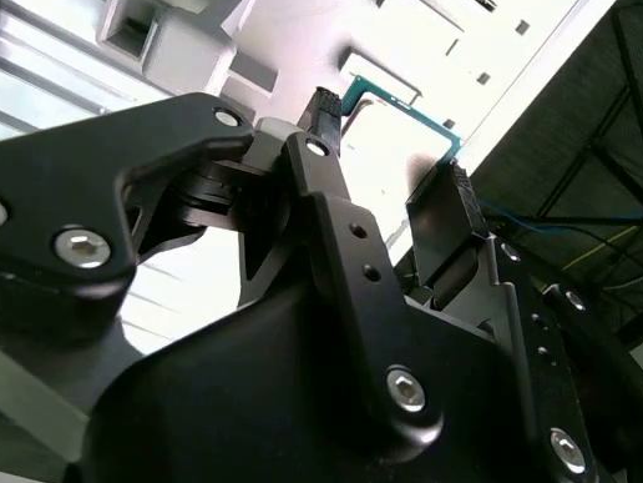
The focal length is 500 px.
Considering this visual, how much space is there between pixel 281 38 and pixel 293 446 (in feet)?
1.001

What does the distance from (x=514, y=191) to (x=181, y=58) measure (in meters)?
1.285

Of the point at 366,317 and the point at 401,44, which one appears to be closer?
the point at 366,317

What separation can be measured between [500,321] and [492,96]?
0.292 metres

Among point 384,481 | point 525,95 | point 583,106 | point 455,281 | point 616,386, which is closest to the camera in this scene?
point 384,481

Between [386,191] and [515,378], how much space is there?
0.086 metres

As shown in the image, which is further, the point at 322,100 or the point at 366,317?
the point at 322,100

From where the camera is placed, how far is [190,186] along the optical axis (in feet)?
0.352

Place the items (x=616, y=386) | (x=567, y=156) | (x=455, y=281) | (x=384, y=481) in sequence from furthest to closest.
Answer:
(x=567, y=156)
(x=455, y=281)
(x=616, y=386)
(x=384, y=481)

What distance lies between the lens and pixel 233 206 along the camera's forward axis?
0.112 m

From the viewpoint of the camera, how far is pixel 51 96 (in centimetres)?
35.5

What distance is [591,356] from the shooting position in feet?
0.360

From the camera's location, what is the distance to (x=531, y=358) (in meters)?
0.086

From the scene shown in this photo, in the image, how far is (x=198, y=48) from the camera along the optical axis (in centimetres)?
19.2

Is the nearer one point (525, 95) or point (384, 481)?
point (384, 481)

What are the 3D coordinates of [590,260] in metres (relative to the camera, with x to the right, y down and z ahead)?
(0.813, 0.057, 1.448)

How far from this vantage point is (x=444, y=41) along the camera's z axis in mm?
313

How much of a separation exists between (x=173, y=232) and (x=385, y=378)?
0.060 m

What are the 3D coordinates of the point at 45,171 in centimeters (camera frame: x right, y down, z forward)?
(-4.0, -1.0, 7.4)

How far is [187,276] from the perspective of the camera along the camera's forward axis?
451 millimetres

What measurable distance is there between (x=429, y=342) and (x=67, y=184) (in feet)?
0.209

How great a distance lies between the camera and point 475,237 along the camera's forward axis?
5.04 inches

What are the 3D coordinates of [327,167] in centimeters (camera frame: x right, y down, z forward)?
(0.1, -1.6, 10.9)
